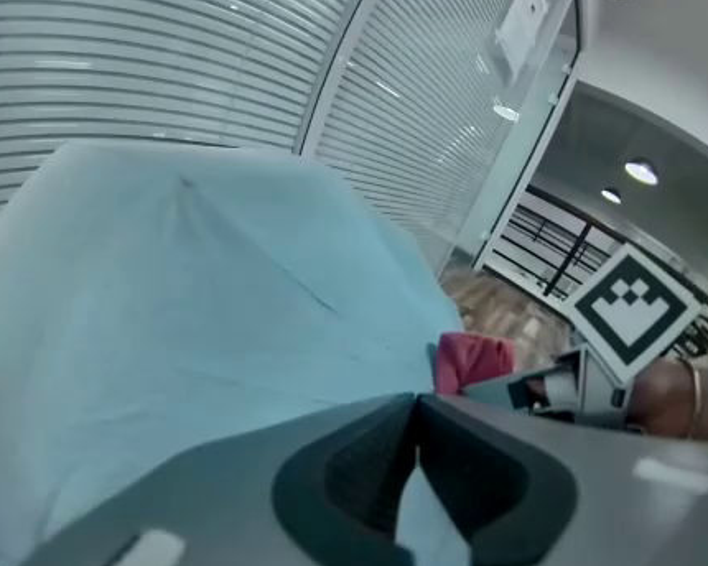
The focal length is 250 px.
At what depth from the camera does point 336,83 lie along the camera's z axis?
0.425 metres

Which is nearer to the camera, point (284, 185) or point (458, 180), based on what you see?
point (284, 185)

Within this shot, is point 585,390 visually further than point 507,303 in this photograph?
No

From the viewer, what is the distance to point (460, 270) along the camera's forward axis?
1.996m

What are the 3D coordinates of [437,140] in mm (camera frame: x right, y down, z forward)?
(272, -498, 749)

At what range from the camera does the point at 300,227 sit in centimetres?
21.3

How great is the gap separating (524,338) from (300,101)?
1746 millimetres

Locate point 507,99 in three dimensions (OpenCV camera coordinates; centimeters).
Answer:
(67.4, -86.3, 83.4)

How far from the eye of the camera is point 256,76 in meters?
0.362

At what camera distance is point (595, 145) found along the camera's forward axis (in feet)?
6.757

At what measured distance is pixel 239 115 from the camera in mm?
393

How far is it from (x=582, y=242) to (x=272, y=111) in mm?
2510

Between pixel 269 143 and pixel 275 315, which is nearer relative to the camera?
pixel 275 315

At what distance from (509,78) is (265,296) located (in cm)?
128.3

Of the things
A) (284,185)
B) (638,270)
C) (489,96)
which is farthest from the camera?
(489,96)

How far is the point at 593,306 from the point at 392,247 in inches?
9.99

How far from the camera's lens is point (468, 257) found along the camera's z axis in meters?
1.975

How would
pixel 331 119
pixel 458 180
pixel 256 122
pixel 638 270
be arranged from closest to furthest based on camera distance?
pixel 638 270, pixel 256 122, pixel 331 119, pixel 458 180

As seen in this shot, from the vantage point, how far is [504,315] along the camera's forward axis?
5.169 ft

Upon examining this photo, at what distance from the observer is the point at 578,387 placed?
0.115 m

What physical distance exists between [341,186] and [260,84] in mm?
295

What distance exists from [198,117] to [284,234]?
35.6 centimetres

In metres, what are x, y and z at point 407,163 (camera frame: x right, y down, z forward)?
(0.163, -0.389, 0.739)
